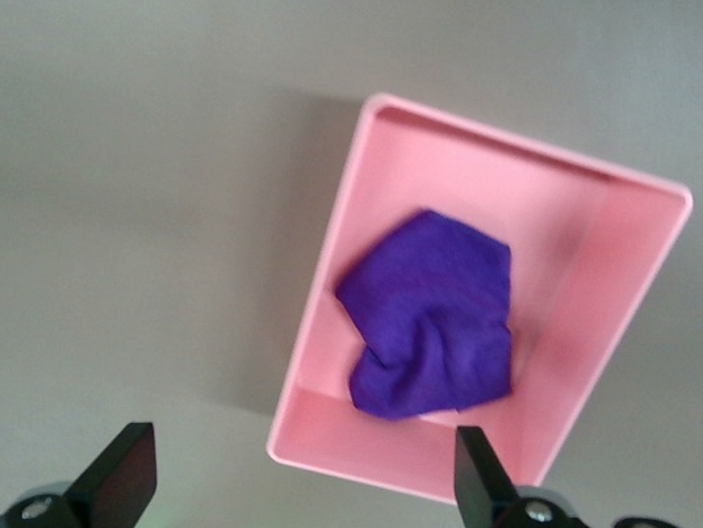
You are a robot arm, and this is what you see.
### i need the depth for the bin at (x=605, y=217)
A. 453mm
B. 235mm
A

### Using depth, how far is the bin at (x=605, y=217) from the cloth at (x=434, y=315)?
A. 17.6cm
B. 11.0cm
A

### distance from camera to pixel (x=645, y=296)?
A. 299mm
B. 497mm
B

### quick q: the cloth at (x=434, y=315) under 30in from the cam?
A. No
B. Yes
B

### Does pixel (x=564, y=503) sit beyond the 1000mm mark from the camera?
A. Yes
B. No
B

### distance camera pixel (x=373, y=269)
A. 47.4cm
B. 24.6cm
A

